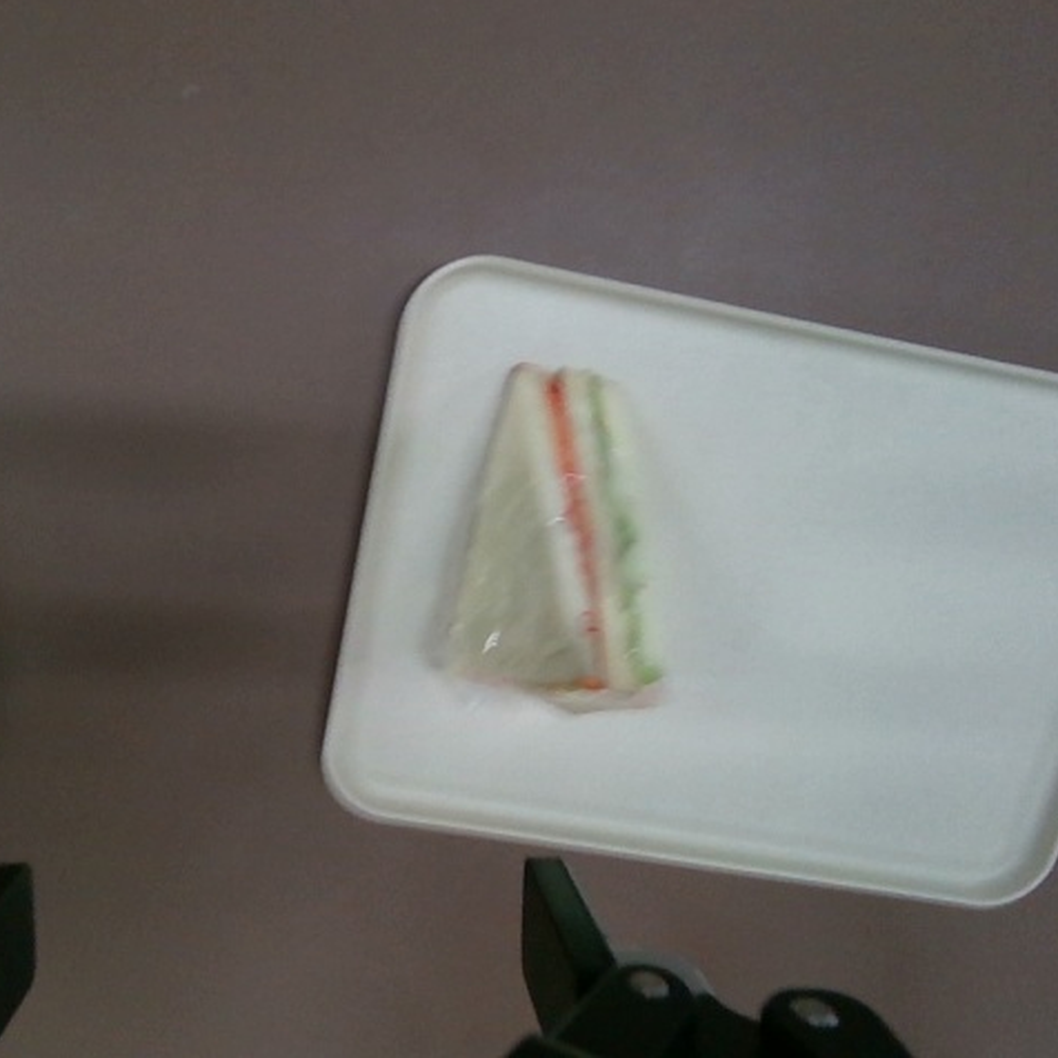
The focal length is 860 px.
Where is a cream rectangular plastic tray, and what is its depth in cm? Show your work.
Position in the image: (930, 567)
Endpoints: (692, 863), (789, 323)
Span in the image = √((789 - 692)² + (863 - 323)²) = 549 px
Real span ≈ 26.8 cm
Distance from the camera = focal length × real span / span in the image = 860 × 26.8 / 549 = 42.0 cm
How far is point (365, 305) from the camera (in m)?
0.376
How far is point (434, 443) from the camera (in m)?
0.389
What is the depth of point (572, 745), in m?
0.423
